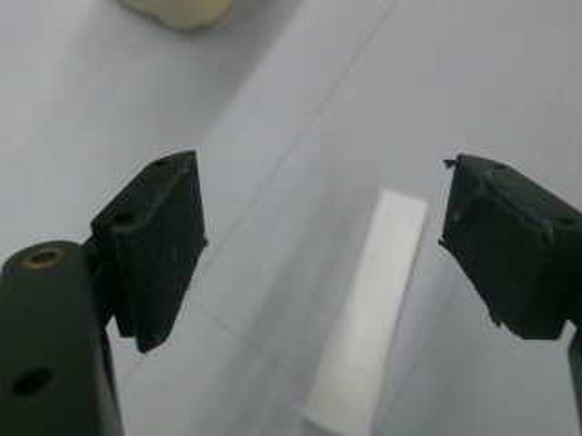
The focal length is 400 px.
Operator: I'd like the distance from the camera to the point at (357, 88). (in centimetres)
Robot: Around 19.0 cm.
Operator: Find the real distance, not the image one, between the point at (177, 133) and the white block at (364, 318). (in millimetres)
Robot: Around 121 mm.
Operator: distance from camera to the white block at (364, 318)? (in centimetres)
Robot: Around 14.0 cm.
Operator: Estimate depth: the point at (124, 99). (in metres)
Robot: Around 0.196 m.
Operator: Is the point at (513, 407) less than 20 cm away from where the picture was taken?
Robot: Yes.
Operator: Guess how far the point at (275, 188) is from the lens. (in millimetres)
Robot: Around 178 mm.
